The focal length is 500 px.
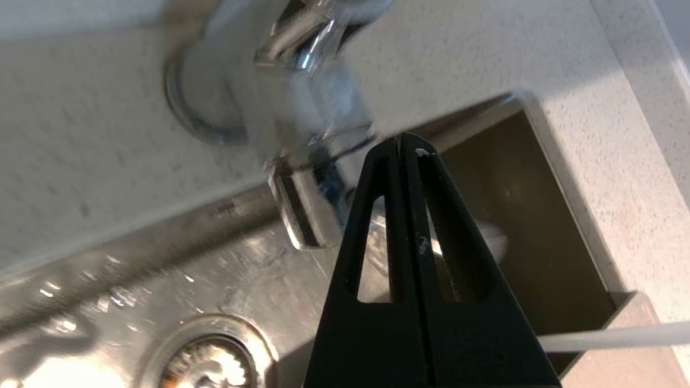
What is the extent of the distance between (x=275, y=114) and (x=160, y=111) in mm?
80

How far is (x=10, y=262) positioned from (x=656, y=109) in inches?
20.14

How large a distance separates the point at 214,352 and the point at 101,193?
0.259 m

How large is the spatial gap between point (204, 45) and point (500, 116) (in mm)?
269

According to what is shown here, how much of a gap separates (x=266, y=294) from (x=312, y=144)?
1.039 ft

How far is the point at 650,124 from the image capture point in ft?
1.515

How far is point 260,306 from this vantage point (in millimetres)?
452

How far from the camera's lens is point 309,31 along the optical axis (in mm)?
148

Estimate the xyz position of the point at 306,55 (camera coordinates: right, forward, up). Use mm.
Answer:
(-13, 158, 45)

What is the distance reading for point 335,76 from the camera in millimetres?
173

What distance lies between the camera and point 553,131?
1.242 ft

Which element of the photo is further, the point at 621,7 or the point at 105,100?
the point at 621,7

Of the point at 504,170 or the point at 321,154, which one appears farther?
the point at 504,170

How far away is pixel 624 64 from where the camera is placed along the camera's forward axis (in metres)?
0.462

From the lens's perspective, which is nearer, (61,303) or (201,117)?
(201,117)

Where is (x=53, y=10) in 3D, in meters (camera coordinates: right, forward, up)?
(-0.114, 0.190, 0.072)

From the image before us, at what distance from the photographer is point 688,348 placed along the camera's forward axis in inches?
15.59

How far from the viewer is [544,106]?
0.382 meters

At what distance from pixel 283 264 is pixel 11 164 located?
0.992 ft

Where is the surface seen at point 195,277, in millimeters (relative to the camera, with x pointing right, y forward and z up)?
(-128, 427, -71)

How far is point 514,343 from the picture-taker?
75mm
